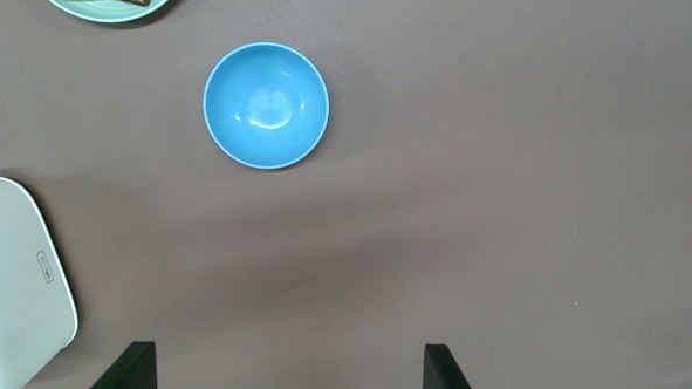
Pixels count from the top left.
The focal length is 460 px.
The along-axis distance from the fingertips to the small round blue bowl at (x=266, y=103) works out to 37.2cm.
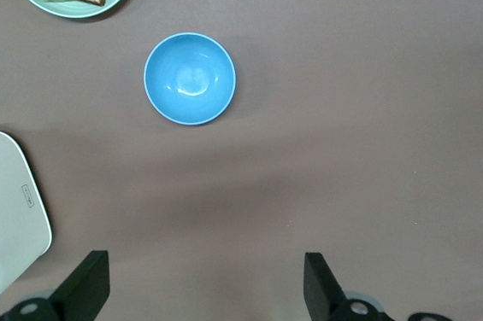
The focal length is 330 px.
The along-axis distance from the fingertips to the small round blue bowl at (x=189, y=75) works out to 37.1cm.
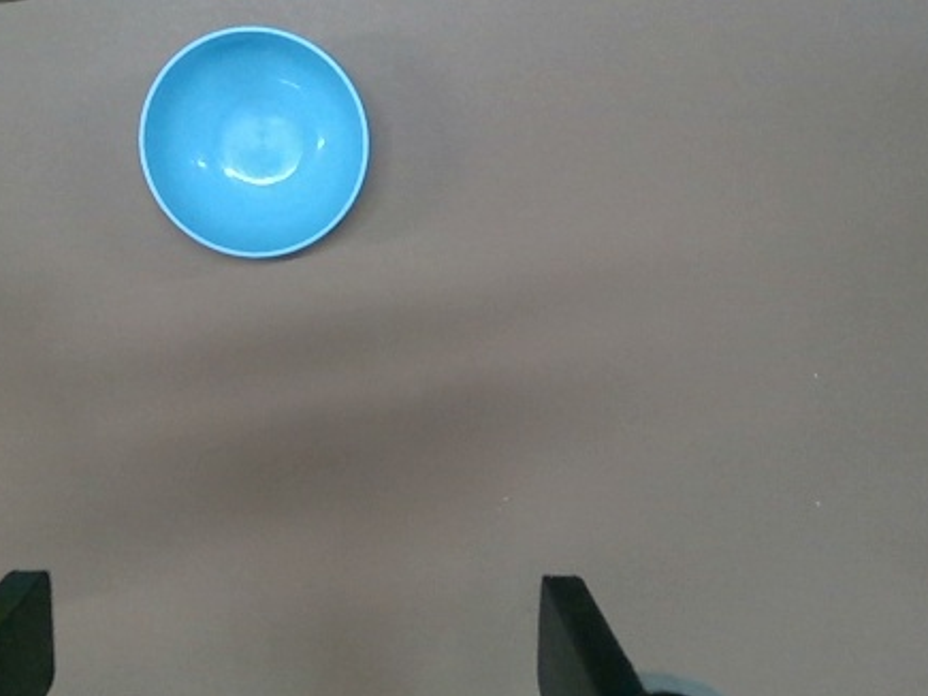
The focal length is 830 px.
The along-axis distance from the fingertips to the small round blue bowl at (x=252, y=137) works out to 37.2cm.
